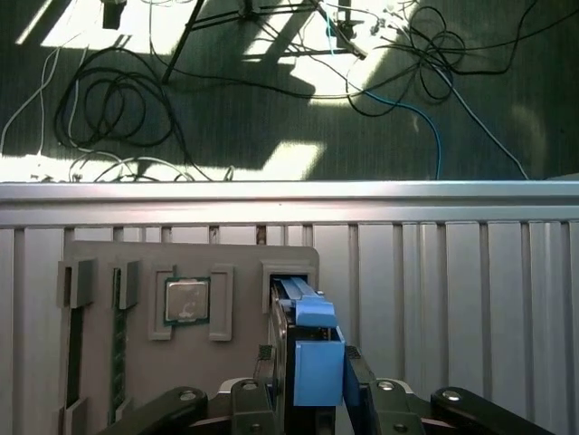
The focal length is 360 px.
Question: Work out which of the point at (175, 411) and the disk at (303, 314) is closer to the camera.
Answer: The point at (175, 411).

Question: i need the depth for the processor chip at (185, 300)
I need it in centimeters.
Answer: 28.4 centimeters.

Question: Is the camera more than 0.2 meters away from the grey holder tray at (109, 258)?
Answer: Yes.

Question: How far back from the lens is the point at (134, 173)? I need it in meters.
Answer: 1.131 meters.

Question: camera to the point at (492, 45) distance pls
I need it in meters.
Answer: 1.201 meters.

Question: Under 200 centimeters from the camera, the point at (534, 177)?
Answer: Yes.

